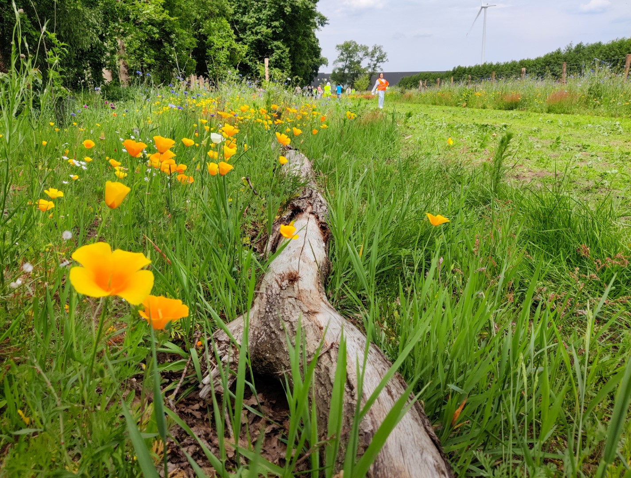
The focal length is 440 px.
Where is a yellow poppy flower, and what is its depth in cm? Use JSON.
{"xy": [111, 273], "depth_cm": 35.5}
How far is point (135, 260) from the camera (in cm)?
35.4
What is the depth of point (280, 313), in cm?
44.8
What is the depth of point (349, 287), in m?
0.514
